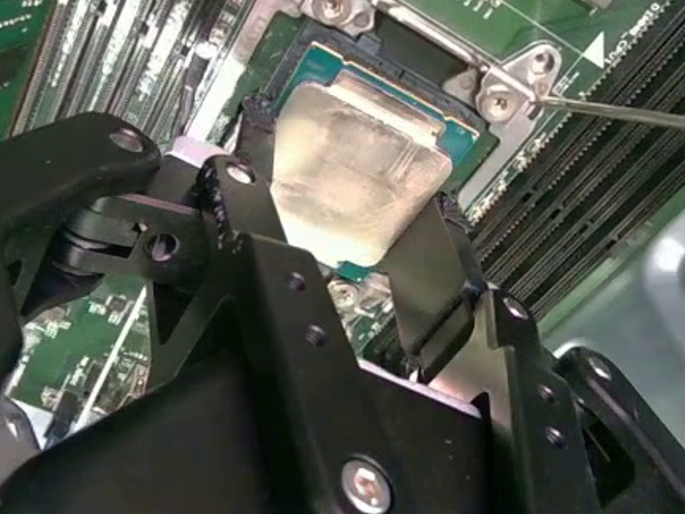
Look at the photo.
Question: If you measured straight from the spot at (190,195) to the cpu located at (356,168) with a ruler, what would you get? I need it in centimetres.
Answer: 4.6 cm

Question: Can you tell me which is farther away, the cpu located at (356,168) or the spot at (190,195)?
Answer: the cpu located at (356,168)

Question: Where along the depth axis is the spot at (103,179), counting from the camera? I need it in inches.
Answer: 3.6 in

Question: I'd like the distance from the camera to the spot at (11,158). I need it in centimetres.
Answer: 8.3 cm

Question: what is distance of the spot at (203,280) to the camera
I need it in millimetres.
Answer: 99 mm

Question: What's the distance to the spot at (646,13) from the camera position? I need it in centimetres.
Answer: 14.4 cm

